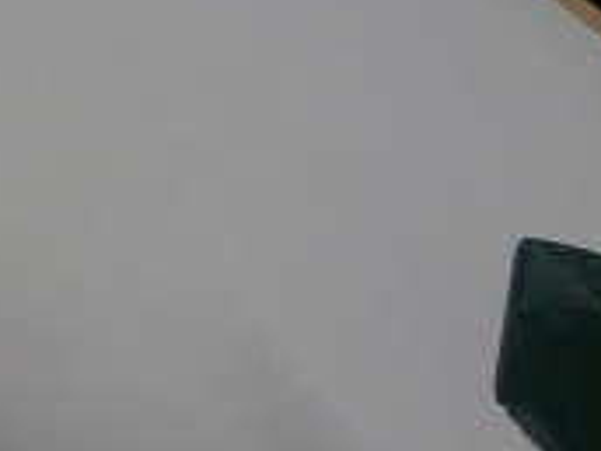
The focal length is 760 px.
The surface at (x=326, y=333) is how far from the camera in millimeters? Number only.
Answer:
201
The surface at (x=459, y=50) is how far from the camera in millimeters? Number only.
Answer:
347
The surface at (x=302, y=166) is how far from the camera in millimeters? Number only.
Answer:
244
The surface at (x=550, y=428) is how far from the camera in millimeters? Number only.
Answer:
92
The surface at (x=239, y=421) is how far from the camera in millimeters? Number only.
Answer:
170
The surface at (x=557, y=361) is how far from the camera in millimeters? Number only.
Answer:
91
